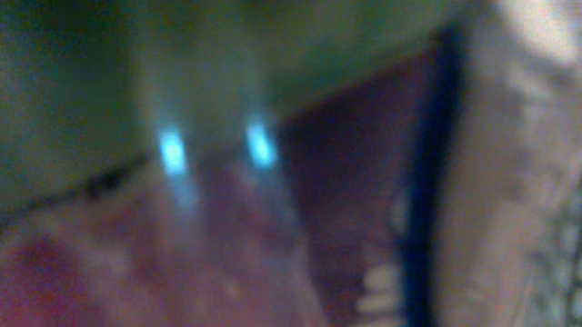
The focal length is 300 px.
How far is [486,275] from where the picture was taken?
32.8cm

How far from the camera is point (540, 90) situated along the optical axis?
35.3 cm

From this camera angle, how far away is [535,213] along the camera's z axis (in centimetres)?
33.2

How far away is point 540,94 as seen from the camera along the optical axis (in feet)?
1.156

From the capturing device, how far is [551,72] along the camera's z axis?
362mm

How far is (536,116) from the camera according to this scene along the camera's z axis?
0.348 meters

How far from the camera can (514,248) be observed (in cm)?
33.4
